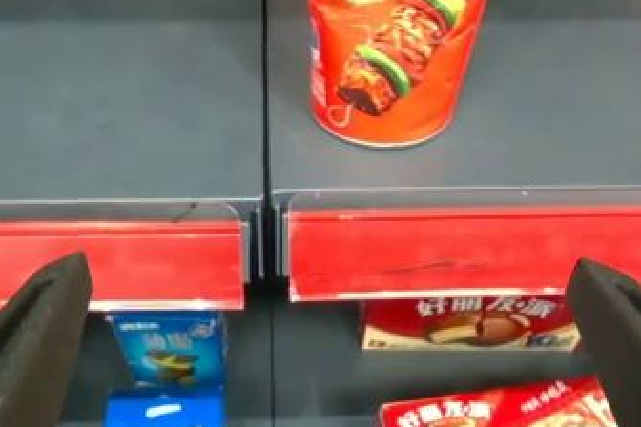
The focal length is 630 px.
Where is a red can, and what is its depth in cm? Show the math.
Location: (397, 48)
Opposite edges: (315, 49), (472, 49)
Span in pixels = 472 − 315 = 157 px
True span ≈ 7.2 cm
Depth = focal length × true span ÷ span in pixels = 630 × 7.2 ÷ 157 = 28.9 cm
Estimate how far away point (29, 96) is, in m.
0.312
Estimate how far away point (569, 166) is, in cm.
29.4
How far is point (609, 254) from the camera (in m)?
0.292
